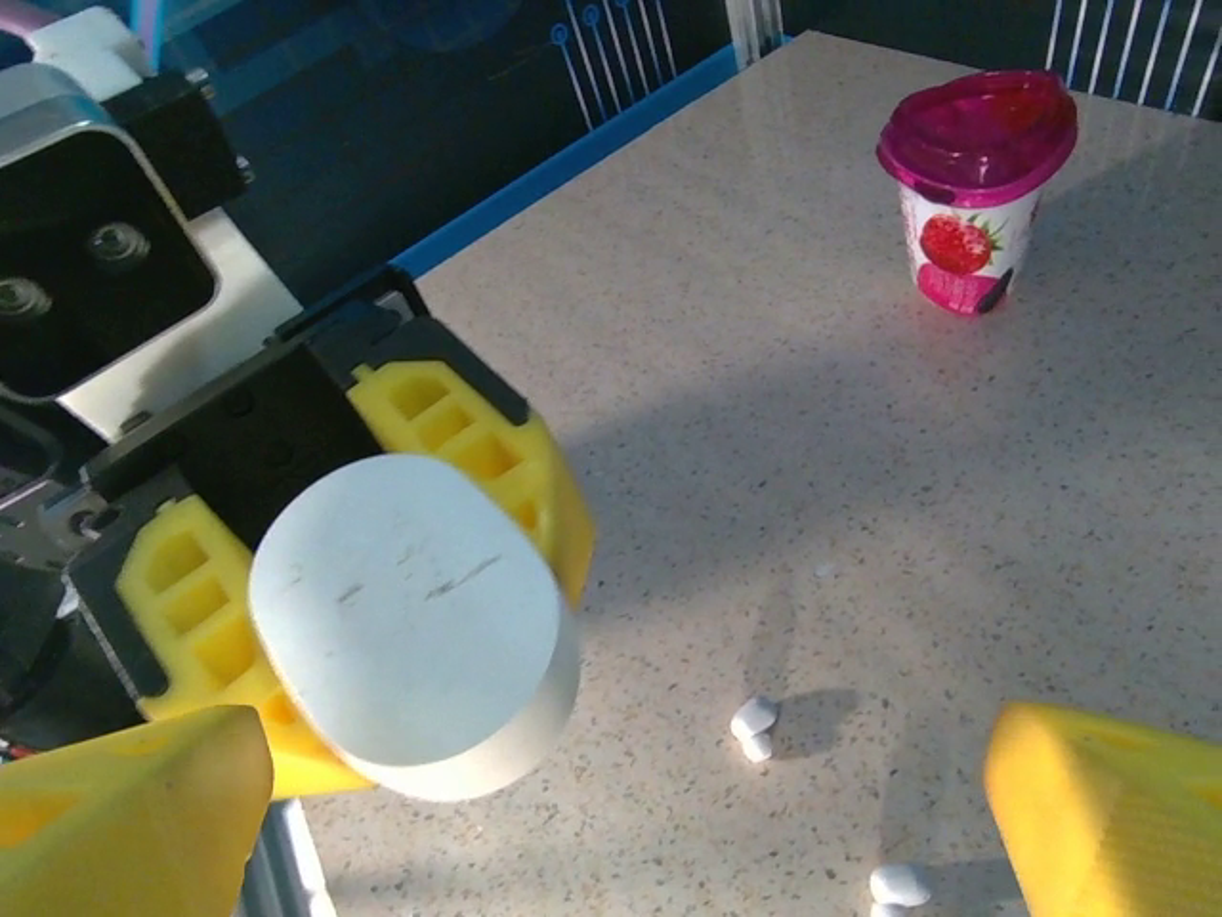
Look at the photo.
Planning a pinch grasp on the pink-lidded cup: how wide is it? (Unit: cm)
Around 9.1 cm

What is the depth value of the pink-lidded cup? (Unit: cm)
Around 37.3 cm

